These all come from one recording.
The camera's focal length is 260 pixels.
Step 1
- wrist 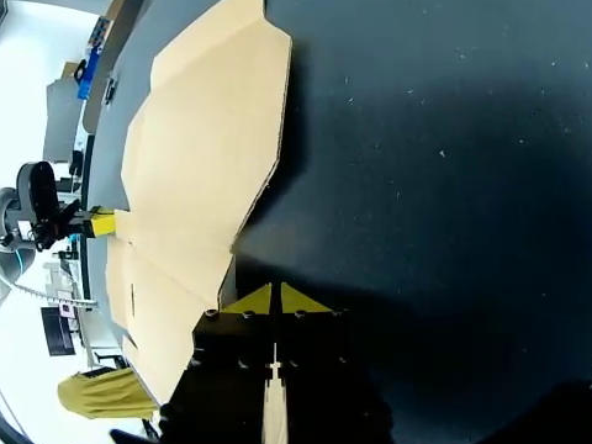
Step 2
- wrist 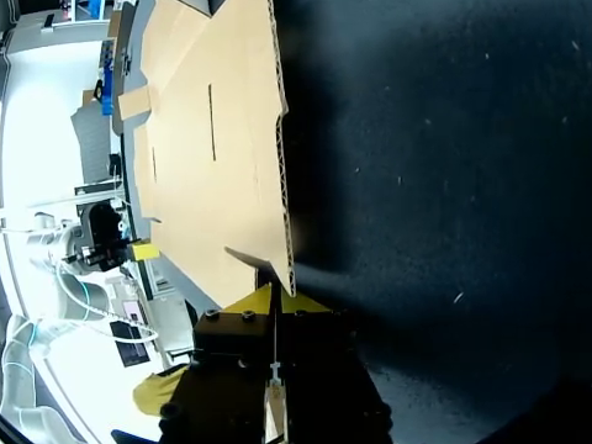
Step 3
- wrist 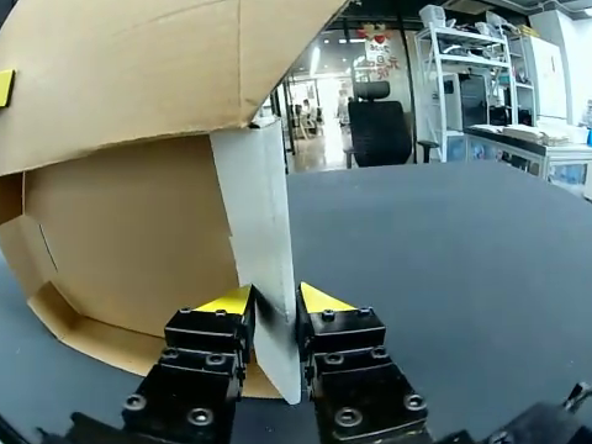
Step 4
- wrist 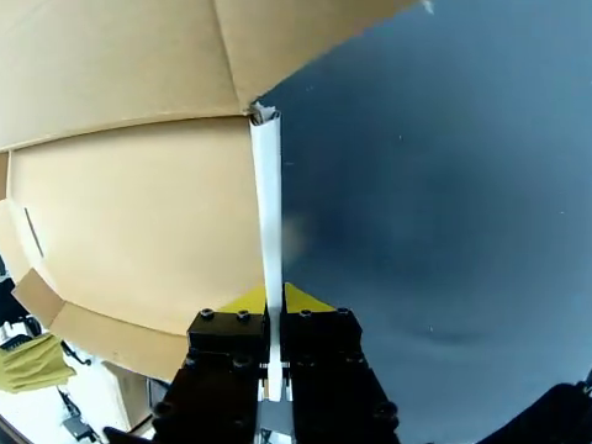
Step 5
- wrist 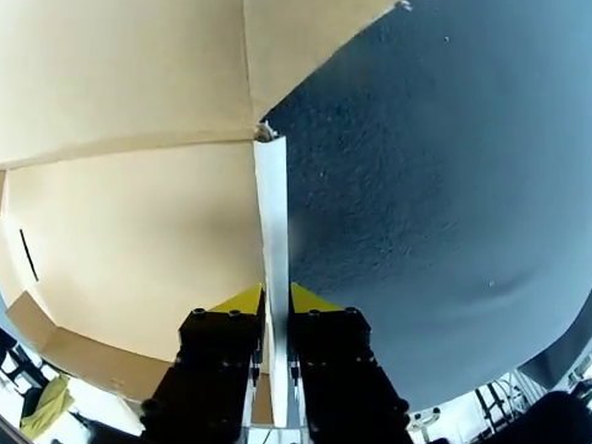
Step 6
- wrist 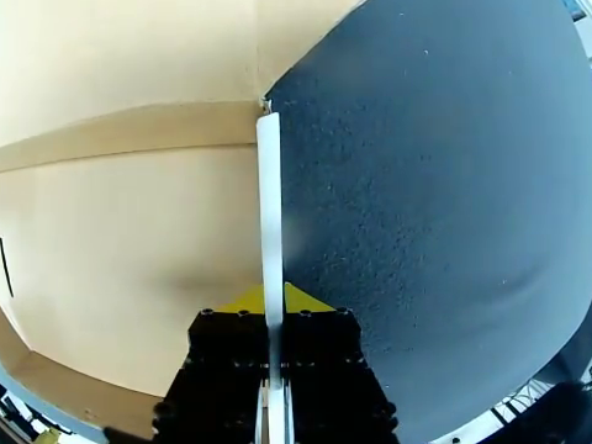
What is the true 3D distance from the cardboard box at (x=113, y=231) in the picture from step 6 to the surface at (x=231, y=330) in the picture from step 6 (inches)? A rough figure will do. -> ~3 inches
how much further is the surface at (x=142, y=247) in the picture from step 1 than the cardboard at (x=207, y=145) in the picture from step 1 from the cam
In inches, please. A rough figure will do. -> The surface at (x=142, y=247) in the picture from step 1 is farther by 3 inches.
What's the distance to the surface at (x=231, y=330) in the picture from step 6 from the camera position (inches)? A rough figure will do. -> Looks like 3 inches.
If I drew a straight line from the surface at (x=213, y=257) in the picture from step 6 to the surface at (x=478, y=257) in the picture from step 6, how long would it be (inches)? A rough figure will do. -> roughly 5 inches
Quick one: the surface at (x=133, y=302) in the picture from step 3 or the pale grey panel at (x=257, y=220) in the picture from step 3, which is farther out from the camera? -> That's the surface at (x=133, y=302) in the picture from step 3.
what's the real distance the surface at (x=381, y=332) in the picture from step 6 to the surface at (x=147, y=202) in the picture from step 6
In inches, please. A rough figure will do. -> 5 inches
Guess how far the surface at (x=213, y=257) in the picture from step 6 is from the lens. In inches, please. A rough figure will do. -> It's roughly 4 inches from the lens.
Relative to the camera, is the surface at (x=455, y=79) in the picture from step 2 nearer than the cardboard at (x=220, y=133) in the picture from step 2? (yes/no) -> yes
